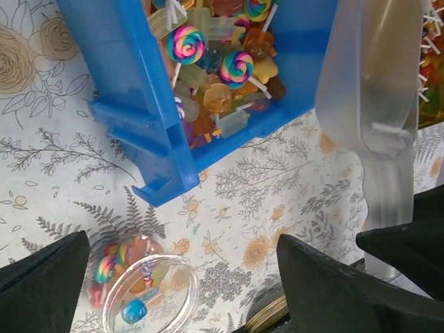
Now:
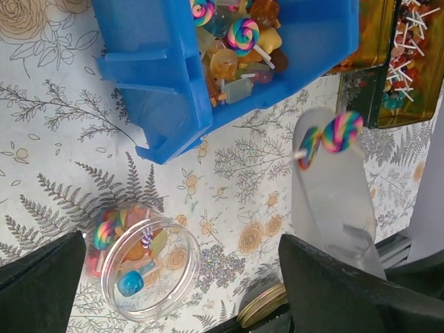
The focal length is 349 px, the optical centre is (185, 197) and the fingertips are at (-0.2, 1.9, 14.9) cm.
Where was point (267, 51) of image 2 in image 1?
[263, 81]
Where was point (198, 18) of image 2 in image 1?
[188, 57]
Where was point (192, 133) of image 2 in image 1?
[180, 190]
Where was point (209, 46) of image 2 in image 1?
[201, 83]
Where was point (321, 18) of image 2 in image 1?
[317, 50]
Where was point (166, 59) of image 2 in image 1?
[149, 128]
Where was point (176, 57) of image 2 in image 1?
[157, 128]
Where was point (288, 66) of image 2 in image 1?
[286, 93]
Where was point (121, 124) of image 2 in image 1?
[117, 160]
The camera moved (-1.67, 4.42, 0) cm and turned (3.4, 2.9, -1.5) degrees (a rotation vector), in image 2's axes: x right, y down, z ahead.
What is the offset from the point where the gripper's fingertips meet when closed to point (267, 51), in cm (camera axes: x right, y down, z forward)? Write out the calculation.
Same point in image 1: (263, 81)
Lens distortion: small
Corrected for the turn = (263, 81) rotated by (-3.4, -2.9, 1.5) degrees = (246, 106)
Disparity in y = 106 - 51 = 55 px
Pixels from centre = 106 - 197 = -91 px
Depth = (focal length * move down - pixels from centre * move ahead) / disparity = (349 * 4.42 - (-91) * 0) / 55 = (1542.58 - 0) / 55 = 1542.58 / 55 = 28.0 cm
Right of the camera ~ 6.7 cm
Down from the camera ~ -11.9 cm
From the fingertips = (right, down, depth) - fingertips = (6.7, -11.9, 28.0) - (-0.2, 1.9, 14.9) = (6.9, -13.8, 13.1) cm
Would the fingertips close on that exact spot? no
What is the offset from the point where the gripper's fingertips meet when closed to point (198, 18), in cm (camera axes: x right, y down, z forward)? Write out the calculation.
Same point in image 1: (188, 57)
Lens distortion: small
Corrected for the turn = (188, 57) rotated by (-3.4, -2.9, 1.5) degrees = (174, 80)
Disparity in y = 80 - 18 = 62 px
Pixels from centre = 80 - 197 = -117 px
Depth = (focal length * move down - pixels from centre * move ahead) / disparity = (349 * 4.42 - (-117) * 0) / 62 = (1542.58 - 0) / 62 = 1542.58 / 62 = 24.9 cm
Right of the camera = (x - centre x) * depth / focal length = (198 - 185) * 24.9 / 349 = 0.9 cm
Down from the camera = (y - centre y) * depth / focal length = (18 - 197) * 24.9 / 349 = -12.8 cm
From the fingertips = (right, down, depth) - fingertips = (0.9, -12.8, 24.9) - (-0.2, 1.9, 14.9) = (1.1, -14.7, 10.0) cm
Would the fingertips close on that exact spot? no
